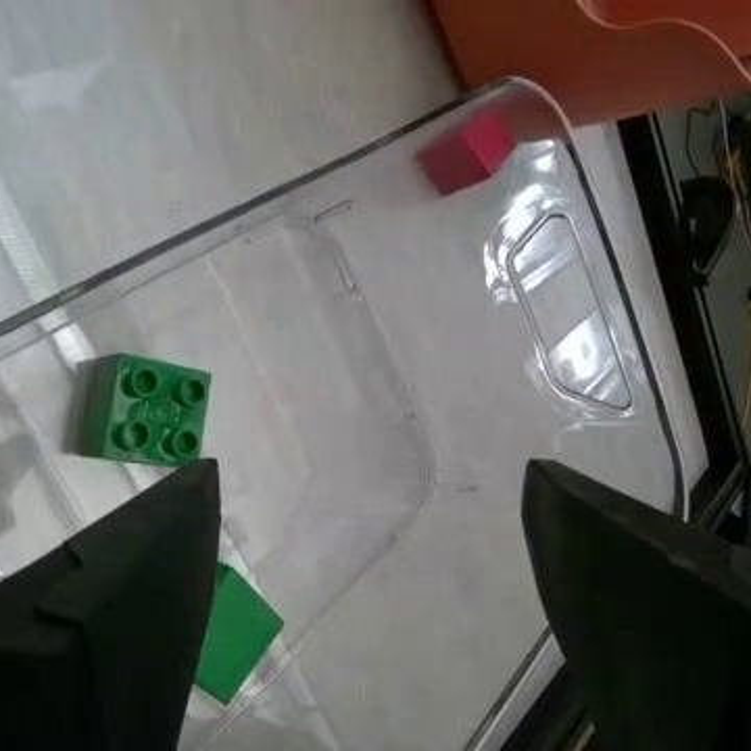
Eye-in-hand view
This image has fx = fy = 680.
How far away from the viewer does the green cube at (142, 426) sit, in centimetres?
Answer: 21.4
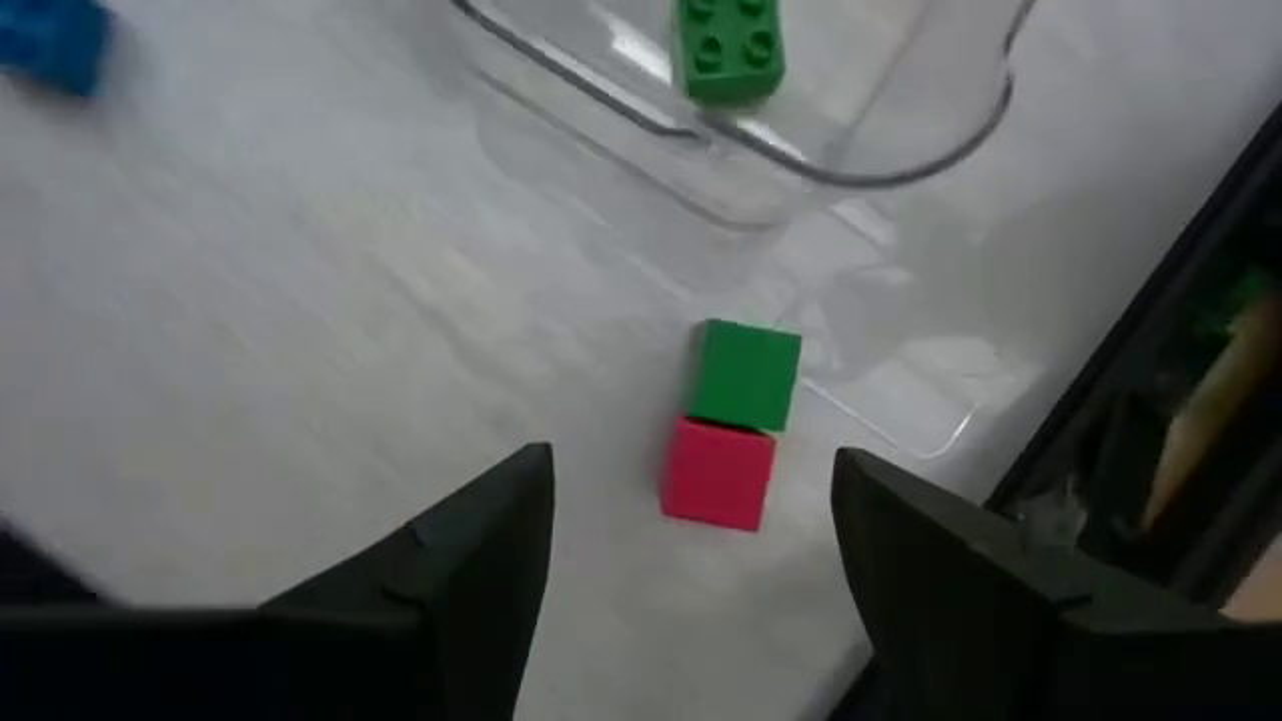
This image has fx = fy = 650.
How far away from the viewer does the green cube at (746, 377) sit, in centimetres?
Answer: 19.4
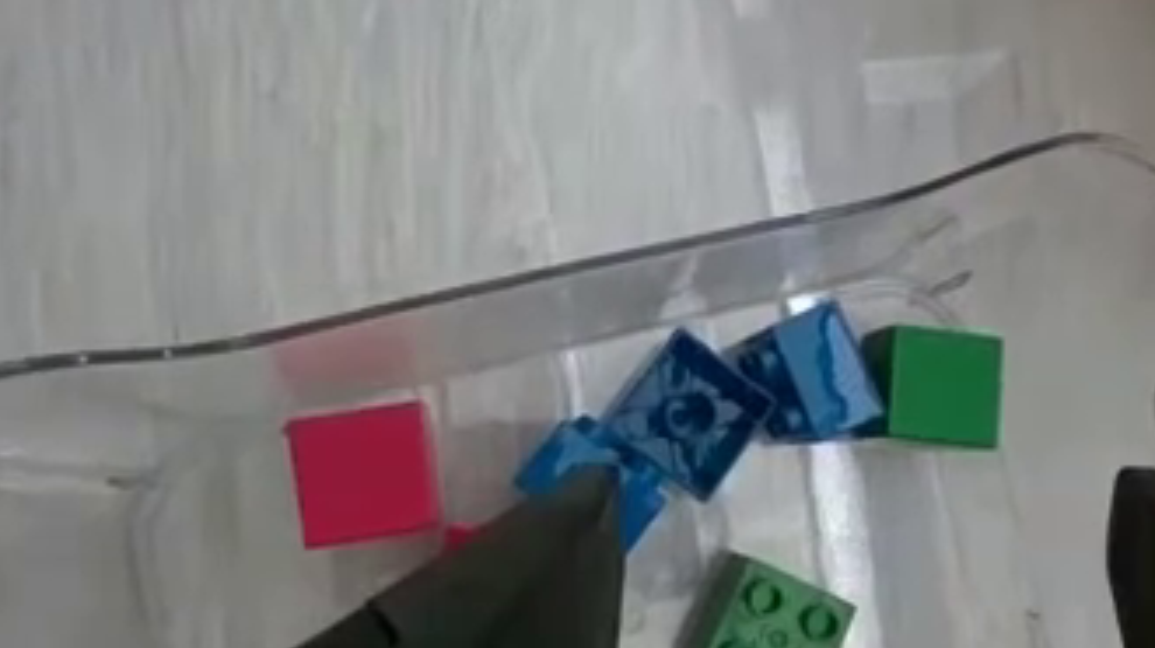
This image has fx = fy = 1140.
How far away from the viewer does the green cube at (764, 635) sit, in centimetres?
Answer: 29.0
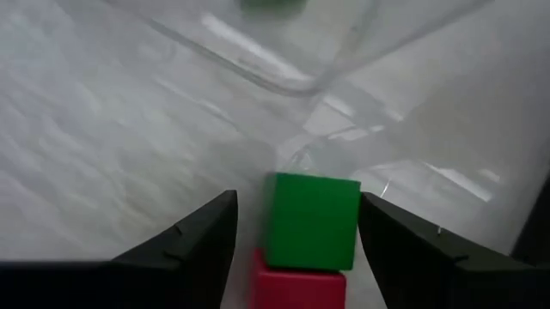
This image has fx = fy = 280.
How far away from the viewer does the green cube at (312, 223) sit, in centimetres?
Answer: 9.4
